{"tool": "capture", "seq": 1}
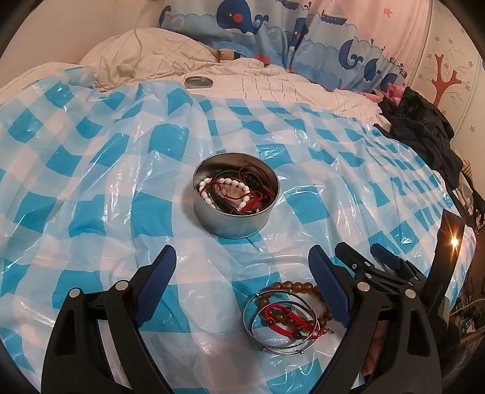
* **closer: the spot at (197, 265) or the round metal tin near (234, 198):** The spot at (197, 265)
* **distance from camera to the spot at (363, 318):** 0.048 m
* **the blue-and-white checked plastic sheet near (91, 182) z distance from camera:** 0.187 m
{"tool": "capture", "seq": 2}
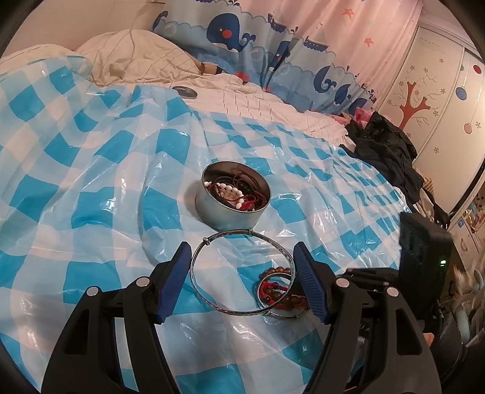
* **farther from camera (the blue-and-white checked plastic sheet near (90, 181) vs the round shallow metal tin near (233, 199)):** The round shallow metal tin
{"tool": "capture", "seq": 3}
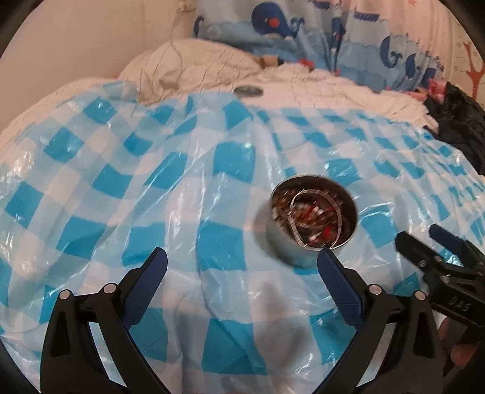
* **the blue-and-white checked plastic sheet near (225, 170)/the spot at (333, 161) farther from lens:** The spot at (333, 161)
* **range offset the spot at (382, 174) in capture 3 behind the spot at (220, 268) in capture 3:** 0.078 m
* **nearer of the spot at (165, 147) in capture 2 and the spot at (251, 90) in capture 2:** The spot at (165, 147) in capture 2
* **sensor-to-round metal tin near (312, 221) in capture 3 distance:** 0.198 m
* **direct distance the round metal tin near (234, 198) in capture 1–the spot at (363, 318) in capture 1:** 0.202 m
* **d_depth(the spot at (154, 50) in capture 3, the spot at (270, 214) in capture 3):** 0.372 m
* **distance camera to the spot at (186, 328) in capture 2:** 0.123 m
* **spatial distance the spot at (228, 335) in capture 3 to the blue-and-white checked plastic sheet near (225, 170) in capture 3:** 0.177 m
